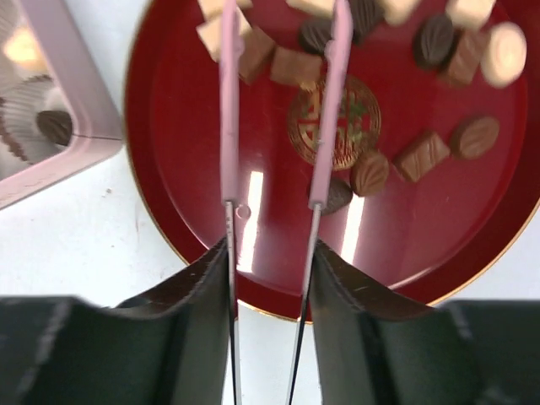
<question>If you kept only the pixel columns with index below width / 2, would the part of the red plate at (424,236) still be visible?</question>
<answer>no</answer>
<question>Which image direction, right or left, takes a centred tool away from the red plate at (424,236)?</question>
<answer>left</answer>
